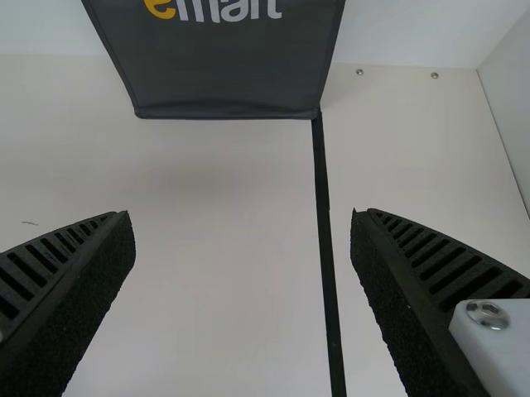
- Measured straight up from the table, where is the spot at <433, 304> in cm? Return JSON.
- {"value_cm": 35.8}
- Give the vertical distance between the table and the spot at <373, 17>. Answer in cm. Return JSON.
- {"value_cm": 9.5}
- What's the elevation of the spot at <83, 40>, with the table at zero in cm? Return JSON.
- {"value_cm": 3.1}
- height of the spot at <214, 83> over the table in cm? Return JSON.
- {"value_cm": 8.0}
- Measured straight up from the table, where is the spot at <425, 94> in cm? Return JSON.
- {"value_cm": 0.0}
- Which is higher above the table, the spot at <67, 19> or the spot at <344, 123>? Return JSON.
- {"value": "spot at <67, 19>"}
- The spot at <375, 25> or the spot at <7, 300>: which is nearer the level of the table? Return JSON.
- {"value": "spot at <375, 25>"}
